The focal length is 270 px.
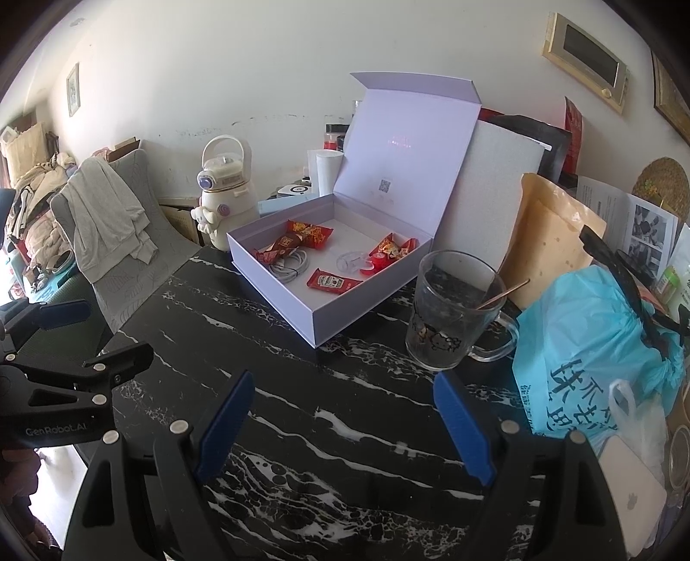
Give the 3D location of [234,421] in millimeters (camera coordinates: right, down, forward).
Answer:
(-40, 45, 85)

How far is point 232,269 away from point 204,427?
0.365m

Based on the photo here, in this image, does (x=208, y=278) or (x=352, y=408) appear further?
(x=208, y=278)

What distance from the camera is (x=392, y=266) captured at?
0.317 meters

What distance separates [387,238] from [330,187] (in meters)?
0.171

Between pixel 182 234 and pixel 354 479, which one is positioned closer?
pixel 354 479

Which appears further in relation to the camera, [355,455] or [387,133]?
[387,133]

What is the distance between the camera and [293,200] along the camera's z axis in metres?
0.519

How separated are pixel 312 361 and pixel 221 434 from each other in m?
0.212

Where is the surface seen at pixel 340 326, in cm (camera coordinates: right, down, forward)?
(-0.4, 3.2, 30.8)

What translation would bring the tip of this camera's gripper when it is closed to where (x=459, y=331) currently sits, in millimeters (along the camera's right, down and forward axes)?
(99, -9, 84)

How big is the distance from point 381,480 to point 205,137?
38.67 inches

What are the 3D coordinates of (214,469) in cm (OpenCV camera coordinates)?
(-4.1, 5.4, 6.4)

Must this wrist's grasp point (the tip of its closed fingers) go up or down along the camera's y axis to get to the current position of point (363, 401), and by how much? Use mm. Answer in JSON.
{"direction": "down", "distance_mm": 65}

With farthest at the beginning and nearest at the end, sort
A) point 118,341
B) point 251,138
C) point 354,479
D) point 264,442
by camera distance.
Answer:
point 251,138 → point 118,341 → point 264,442 → point 354,479

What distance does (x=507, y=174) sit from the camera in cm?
27.9

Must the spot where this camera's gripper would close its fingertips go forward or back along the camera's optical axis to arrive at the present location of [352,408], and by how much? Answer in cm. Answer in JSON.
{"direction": "forward", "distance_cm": 11.6}

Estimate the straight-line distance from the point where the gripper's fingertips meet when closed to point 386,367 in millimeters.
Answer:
163

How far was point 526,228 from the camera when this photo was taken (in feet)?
0.944

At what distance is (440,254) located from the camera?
0.819ft

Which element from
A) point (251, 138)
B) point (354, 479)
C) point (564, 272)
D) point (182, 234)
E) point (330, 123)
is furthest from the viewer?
point (182, 234)

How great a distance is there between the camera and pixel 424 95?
12.26 inches

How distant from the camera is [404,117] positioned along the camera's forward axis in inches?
13.57

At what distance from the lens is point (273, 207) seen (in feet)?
1.627

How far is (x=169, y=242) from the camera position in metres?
0.848

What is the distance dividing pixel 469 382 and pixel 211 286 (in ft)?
1.230

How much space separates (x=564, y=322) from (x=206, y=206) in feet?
1.567
